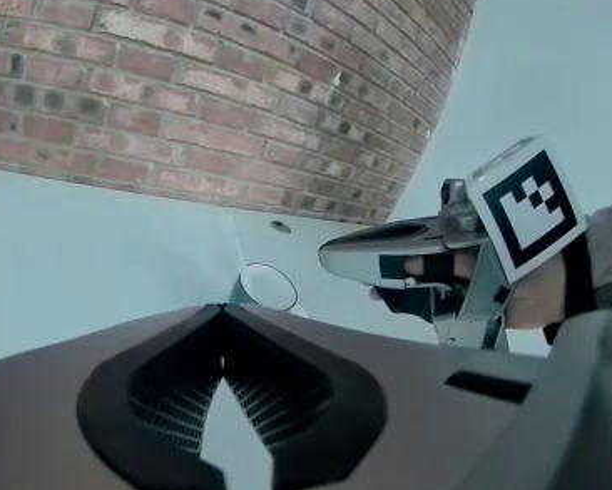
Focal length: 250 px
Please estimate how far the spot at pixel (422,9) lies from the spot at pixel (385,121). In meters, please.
0.360 meters.
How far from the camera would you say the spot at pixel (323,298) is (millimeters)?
519 millimeters.
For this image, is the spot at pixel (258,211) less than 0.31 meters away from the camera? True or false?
False.
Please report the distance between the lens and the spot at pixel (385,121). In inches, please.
28.7 inches.
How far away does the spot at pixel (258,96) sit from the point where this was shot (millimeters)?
476 millimeters.
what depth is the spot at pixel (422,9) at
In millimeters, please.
557 millimeters.
